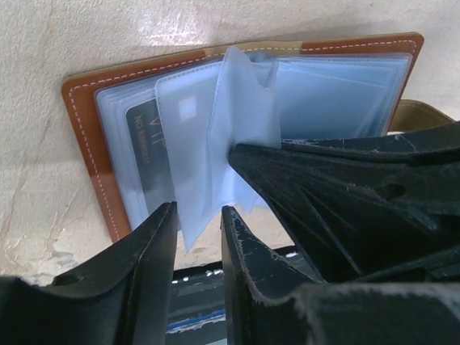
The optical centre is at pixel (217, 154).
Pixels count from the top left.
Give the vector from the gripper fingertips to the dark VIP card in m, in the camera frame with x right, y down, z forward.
(-0.022, -0.037, -0.006)

